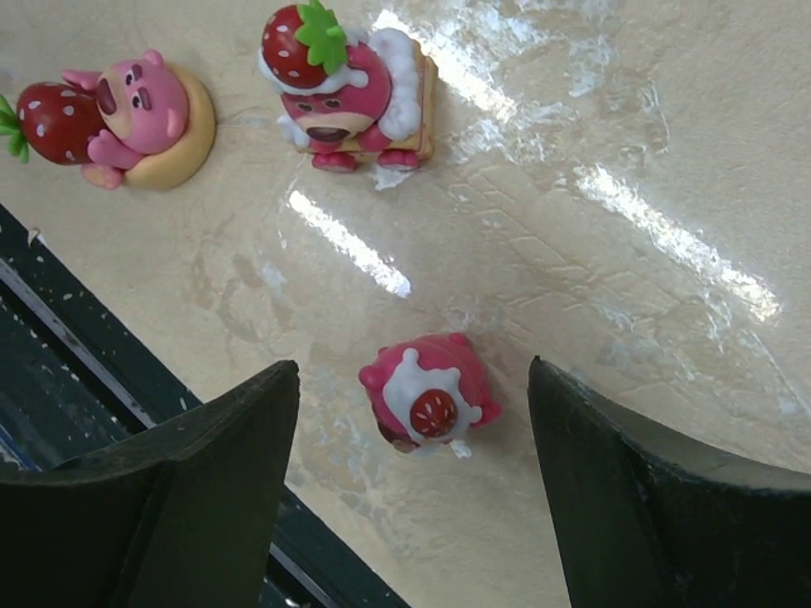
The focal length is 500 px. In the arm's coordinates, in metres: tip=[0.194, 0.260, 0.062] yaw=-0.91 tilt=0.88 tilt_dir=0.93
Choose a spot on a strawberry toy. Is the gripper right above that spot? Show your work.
Strawberry toy: at (55, 120)
Spot straight below the gripper: (410, 371)
Offset right in the picture ≈ -0.138 m
Offset up in the picture ≈ 0.088 m
Picture right, in the arm's axes = (cos(yaw), sin(yaw)) = (cos(-0.91), sin(-0.91)) = (0.614, -0.790)
Picture up, in the arm's axes = (-sin(yaw), cos(yaw)) = (0.790, 0.614)
Move = offset right × picture right + offset up × picture up = -0.138 × (0.614, -0.790) + 0.088 × (0.790, 0.614) = (-0.015, 0.163) m
Goal = tip + move = (0.194, 0.260) + (-0.015, 0.163) = (0.179, 0.423) m
Distance to move = √((-0.015)² + 0.163²) = 0.164 m
Lined up (within 0.02 m)? 0.164 ≥ 0.02, so no
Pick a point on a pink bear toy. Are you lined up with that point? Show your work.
Pink bear toy: at (142, 100)
Spot straight below the gripper: (410, 371)
Offset right in the picture ≈ -0.112 m
Offset up in the picture ≈ 0.097 m
Picture right, in the arm's axes = (cos(yaw), sin(yaw)) = (cos(-0.91), sin(-0.91)) = (0.614, -0.790)
Picture up, in the arm's axes = (-sin(yaw), cos(yaw)) = (0.790, 0.614)
Move = offset right × picture right + offset up × picture up = -0.112 × (0.614, -0.790) + 0.097 × (0.790, 0.614) = (0.008, 0.148) m
Goal = tip + move = (0.194, 0.260) + (0.008, 0.148) = (0.202, 0.408) m
Distance to move = √(0.008² + 0.148²) = 0.148 m
Lined up (within 0.02 m)? 0.148 ≥ 0.02, so no
